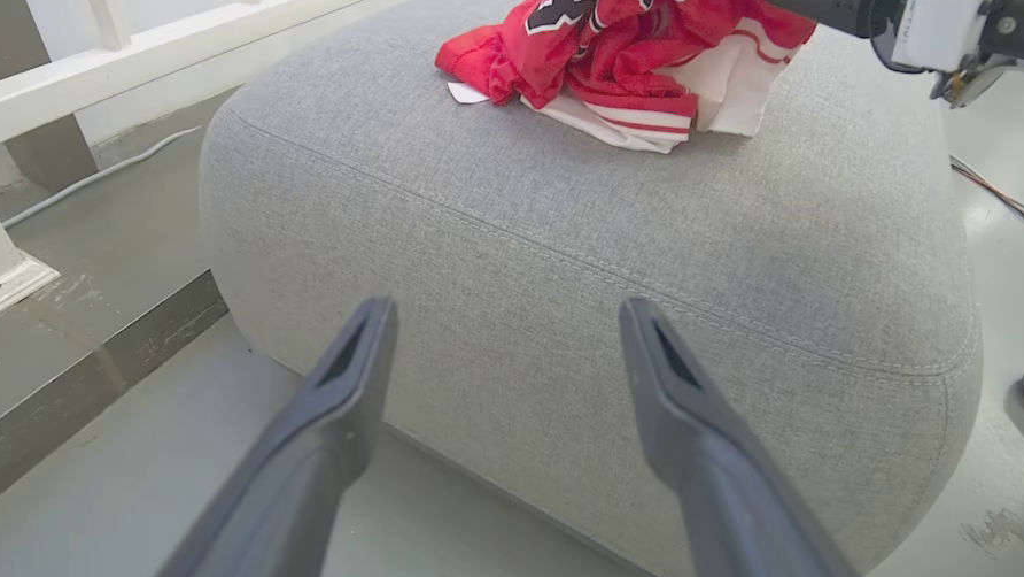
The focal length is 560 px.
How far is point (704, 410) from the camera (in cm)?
8.1
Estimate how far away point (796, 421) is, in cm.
28.3
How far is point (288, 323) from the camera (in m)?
0.440
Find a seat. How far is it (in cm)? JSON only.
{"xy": [582, 232], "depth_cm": 31.6}
